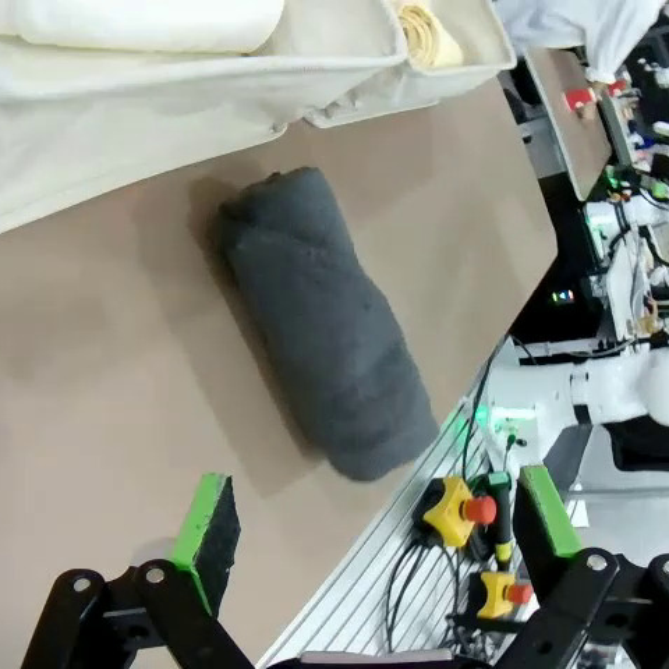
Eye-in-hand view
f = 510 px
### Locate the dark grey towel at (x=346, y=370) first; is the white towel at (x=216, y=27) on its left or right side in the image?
left

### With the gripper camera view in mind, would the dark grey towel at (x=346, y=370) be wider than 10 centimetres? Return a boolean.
false

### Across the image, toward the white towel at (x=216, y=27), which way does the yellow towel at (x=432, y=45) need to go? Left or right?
left

